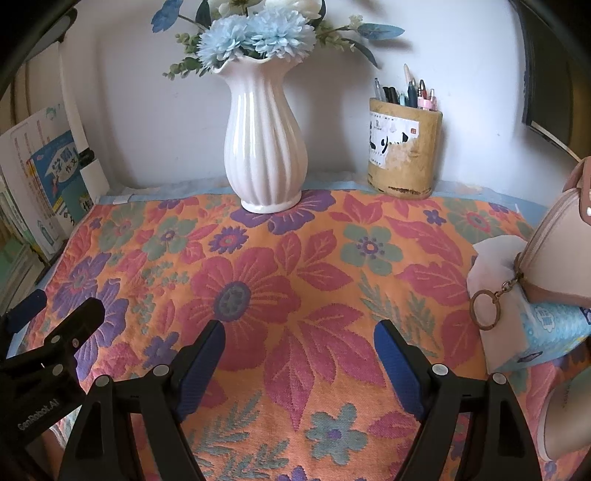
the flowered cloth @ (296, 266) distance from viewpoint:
19.1 centimetres
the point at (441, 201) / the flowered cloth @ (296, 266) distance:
21.6 centimetres
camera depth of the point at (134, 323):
15.6 centimetres
